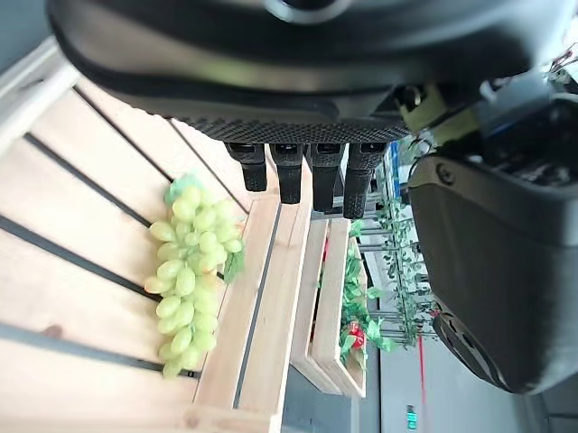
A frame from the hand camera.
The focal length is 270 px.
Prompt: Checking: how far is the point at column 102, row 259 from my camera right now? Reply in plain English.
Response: Estimated at 10.1 inches.

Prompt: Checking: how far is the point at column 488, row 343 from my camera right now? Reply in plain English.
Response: Estimated at 2.8 inches.

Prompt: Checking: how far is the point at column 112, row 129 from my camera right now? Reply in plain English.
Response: Estimated at 10.6 inches.

